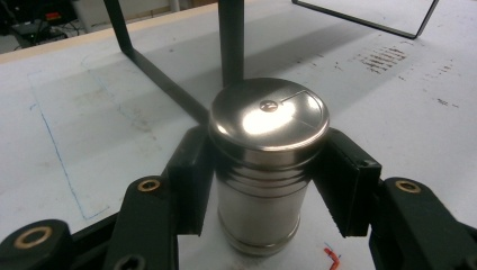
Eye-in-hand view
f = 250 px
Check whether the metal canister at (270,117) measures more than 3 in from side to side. Nope.
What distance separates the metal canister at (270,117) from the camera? 2.7 in.
